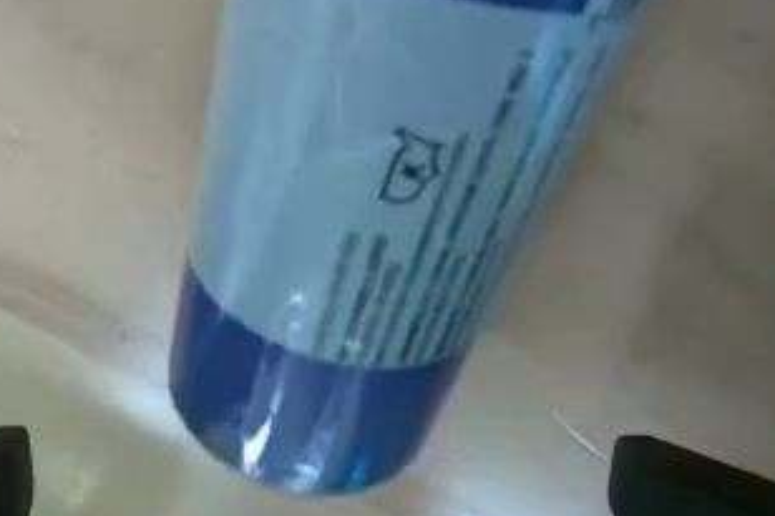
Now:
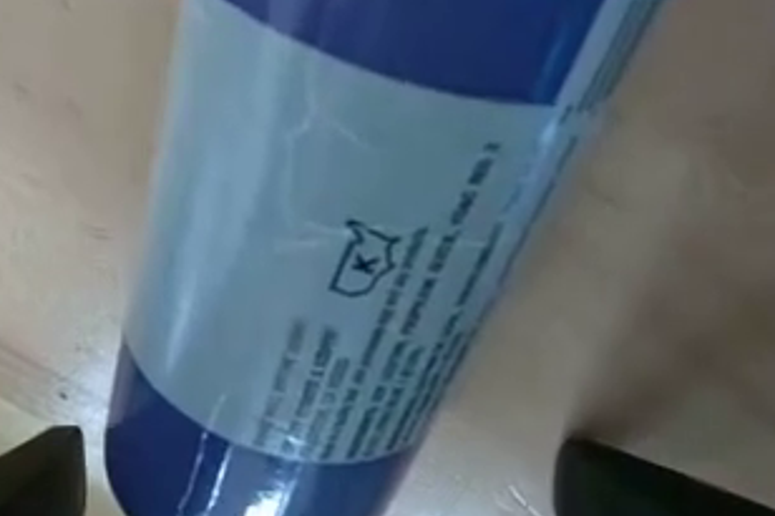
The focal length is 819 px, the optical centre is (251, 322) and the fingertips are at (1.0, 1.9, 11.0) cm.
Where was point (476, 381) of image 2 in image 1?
[518, 305]
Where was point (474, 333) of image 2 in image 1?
[513, 241]
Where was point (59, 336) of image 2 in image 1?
[118, 278]
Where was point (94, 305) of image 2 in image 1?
[151, 247]
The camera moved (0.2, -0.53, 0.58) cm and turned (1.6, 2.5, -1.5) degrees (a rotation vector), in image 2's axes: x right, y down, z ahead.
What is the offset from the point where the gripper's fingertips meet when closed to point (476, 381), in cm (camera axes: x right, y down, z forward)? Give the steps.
Same point in image 1: (518, 305)
Lens distortion: small
With the camera's turn undone = (518, 305) rotated by (-1.6, -2.5, 1.5) degrees = (479, 334)
Disparity in y = 334 − 381 = -47 px
Pixels from centre = 334 − 322 = 12 px
Depth = (focal length × move down − pixels from centre × move ahead) ÷ disparity = (819 × (-0.53) − 12 × 0.58) ÷ (-47) = (-434.07 − 6.96) ÷ (-47) = -441.03 ÷ (-47) = 9.4 cm
Right of the camera = (x − centre x) × depth ÷ focal length = (476 − 251) × 9.4 ÷ 819 = 2.6 cm
Down from the camera = (y − centre y) × depth ÷ focal length = (381 − 322) × 9.4 ÷ 819 = 0.7 cm
From the fingertips = (right, down, depth) − fingertips = (2.6, 0.7, 9.4) − (1.0, 1.9, 11.0) = (1.6, -1.2, -1.6) cm
Would closing now pinch that exact spot? maybe
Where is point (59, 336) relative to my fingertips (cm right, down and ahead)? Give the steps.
Same point in image 1: (118, 278)
Lens distortion: small
With the camera's turn undone = (118, 278) rotated by (-1.6, -2.5, 1.5) degrees = (82, 297)
Disparity in y = 297 − 336 = -39 px
Pixels from centre = 297 − 322 = -25 px
Depth = (focal length × move down − pixels from centre × move ahead) ÷ disparity = (819 × (-0.53) − (-25) × 0.58) ÷ (-39) = (-434.07 − (-14.5)) ÷ (-39) = -419.57 ÷ (-39) = 10.8 cm
Right of the camera = (x − centre x) × depth ÷ focal length = (59 − 251) × 10.8 ÷ 819 = -2.5 cm
Down from the camera = (y − centre y) × depth ÷ focal length = (336 − 322) × 10.8 ÷ 819 = 0.2 cm
From the fingertips = (right, down, depth) − fingertips = (-2.5, 0.2, 10.8) − (1.0, 1.9, 11.0) = (-3.5, -1.7, -0.2) cm
Would closing now pinch that exact spot? maybe
